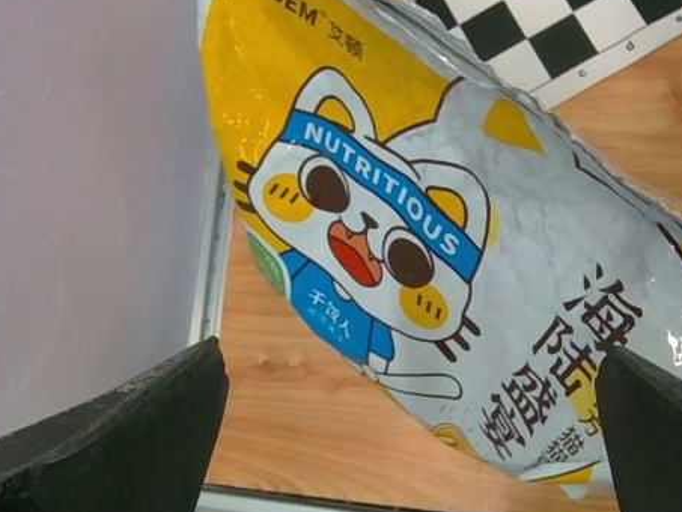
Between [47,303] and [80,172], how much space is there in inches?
3.35

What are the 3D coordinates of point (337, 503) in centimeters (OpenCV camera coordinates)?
(-0.1, 17.1, 44.7)

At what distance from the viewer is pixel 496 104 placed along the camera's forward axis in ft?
0.613

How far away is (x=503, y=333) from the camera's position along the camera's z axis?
0.239 metres

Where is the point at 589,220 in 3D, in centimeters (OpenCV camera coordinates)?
(7.4, -1.1, 18.8)

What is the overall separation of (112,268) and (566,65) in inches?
13.62

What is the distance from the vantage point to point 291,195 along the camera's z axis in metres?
0.281

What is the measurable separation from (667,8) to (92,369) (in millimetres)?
463

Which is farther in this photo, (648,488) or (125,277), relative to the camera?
(125,277)

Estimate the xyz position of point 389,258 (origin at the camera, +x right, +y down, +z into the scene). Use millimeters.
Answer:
(20, 1, 263)

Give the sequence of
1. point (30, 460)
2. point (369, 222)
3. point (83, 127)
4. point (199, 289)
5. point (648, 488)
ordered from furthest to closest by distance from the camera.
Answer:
point (199, 289)
point (83, 127)
point (369, 222)
point (648, 488)
point (30, 460)

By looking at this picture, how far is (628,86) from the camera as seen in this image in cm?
43.1

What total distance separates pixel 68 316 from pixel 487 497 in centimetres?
29.4

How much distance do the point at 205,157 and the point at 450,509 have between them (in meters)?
0.336

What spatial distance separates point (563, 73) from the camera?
0.446 m

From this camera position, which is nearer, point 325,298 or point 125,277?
point 325,298

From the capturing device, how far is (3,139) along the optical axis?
1.256 ft

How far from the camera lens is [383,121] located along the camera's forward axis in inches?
9.17

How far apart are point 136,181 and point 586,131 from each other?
0.318 meters

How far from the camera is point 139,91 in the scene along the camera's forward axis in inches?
18.88

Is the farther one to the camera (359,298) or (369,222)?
(359,298)

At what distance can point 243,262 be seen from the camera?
1.642ft

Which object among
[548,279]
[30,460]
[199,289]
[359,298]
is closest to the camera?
[30,460]
